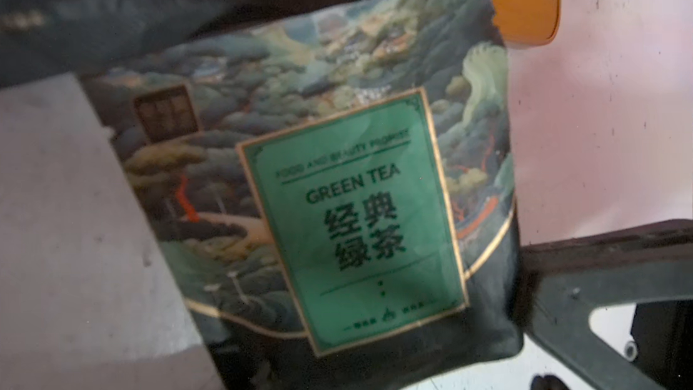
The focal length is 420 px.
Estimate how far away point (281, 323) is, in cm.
8.9
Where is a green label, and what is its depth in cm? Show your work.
Location: (345, 176)
Opposite edges: (331, 119), (396, 332)
Apparent size = √((396 - 331)² + (332 - 119)²) = 223 px
True size ≈ 4.8 cm
Depth = focal length · true size / apparent size = 420 · 4.8 / 223 = 9.0 cm
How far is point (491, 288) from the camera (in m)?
0.10
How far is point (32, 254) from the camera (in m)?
0.07
